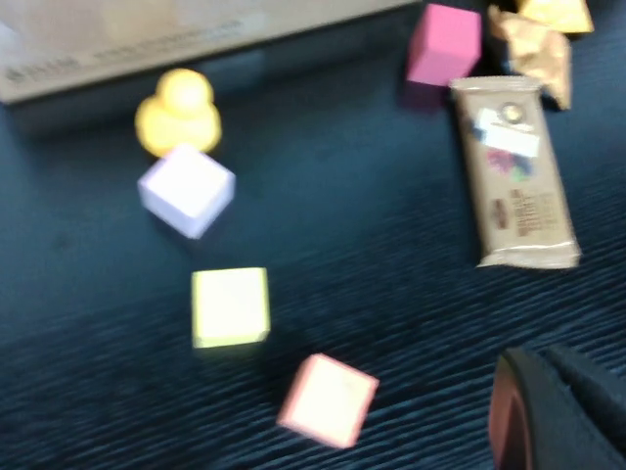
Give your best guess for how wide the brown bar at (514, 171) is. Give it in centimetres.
About 5.9 cm across.
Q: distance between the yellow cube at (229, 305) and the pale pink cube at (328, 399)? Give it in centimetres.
Estimated: 7.2 cm.
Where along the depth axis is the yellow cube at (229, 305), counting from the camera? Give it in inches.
Estimated at 12.6 in.
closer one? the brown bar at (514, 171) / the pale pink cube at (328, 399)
The pale pink cube, I think.
